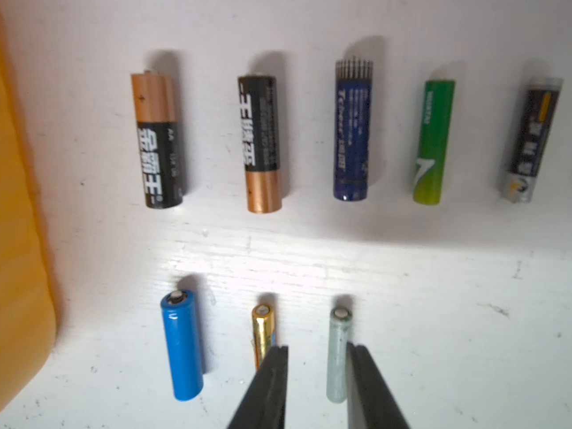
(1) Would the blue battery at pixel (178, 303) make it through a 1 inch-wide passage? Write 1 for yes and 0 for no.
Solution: 1
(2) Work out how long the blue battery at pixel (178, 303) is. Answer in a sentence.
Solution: Along its longest axis, the blue battery at pixel (178, 303) measures 2.0 inches.
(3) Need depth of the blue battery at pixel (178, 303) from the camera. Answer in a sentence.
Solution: The blue battery at pixel (178, 303) is at a depth of 5.2 inches.
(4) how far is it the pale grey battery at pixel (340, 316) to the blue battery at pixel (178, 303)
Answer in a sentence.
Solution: The straight-line distance between the pale grey battery at pixel (340, 316) and the blue battery at pixel (178, 303) is 2.8 inches.
